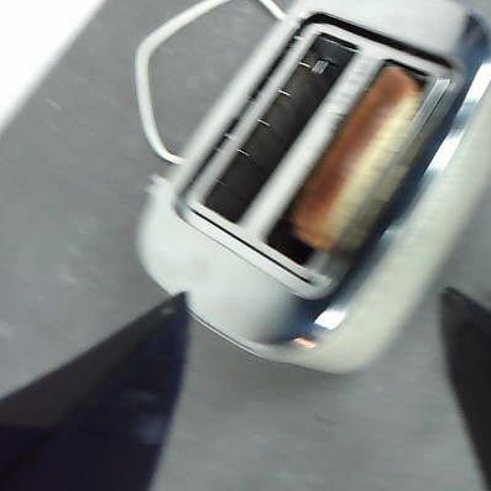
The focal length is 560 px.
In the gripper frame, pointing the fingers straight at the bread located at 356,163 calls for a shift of 2.3 centimeters right and 2.5 centimeters down.
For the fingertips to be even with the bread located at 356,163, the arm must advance 20.4 centimeters.
